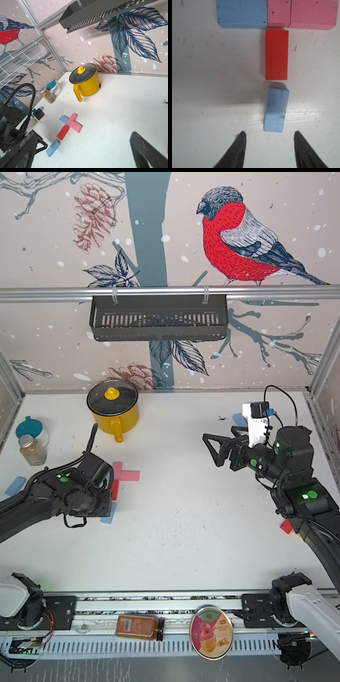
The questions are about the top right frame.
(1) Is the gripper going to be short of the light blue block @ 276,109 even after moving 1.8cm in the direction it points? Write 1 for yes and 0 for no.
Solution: 1
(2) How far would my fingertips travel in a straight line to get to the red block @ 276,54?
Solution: Roughly 89mm.
